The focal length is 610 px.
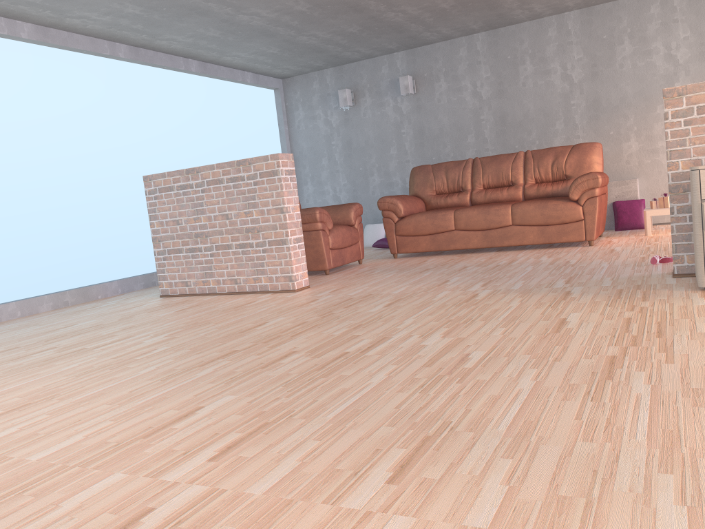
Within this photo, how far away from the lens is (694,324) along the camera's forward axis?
2420 millimetres

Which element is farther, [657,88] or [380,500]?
[657,88]

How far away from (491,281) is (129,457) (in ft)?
9.50

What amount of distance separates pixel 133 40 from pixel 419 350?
5.04m

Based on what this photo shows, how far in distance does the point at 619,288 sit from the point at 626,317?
0.75m

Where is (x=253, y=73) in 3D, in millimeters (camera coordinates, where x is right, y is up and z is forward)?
(-1308, 2529, 8083)

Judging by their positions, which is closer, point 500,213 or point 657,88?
point 500,213

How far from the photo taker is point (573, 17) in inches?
269

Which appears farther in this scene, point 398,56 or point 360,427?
point 398,56

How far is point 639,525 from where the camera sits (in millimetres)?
1093

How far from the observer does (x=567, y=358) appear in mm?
2153

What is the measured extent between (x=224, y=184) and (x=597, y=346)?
3357 millimetres

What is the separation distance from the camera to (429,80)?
7696 mm

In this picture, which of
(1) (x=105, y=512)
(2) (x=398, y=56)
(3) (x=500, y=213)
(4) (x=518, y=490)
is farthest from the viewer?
(2) (x=398, y=56)

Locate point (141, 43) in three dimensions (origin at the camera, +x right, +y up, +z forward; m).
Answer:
(-2.15, 2.25, 6.22)

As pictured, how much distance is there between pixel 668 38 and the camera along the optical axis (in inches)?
254

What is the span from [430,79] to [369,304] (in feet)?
15.7

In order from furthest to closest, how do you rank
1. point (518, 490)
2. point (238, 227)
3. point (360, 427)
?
1. point (238, 227)
2. point (360, 427)
3. point (518, 490)

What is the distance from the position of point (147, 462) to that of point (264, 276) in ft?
10.4

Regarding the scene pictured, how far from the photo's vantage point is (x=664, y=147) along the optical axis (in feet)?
21.7

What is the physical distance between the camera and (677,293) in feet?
9.98

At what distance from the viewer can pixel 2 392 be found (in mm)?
2597

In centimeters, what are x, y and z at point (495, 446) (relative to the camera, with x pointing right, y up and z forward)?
(35, -45, 149)
